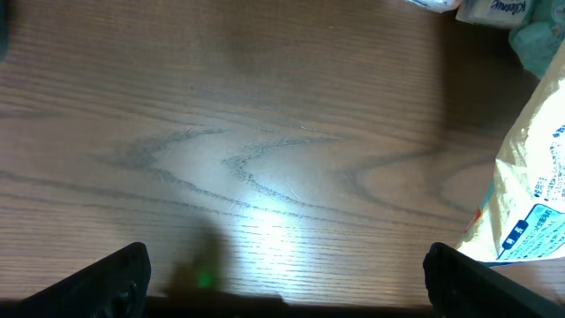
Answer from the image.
Moving straight along its axis, the tool tip reaches the level of the packet @ (515,232) after 71mm.
The side offset from the fingertips to the packet @ (515,232) works out to 148mm to the right.
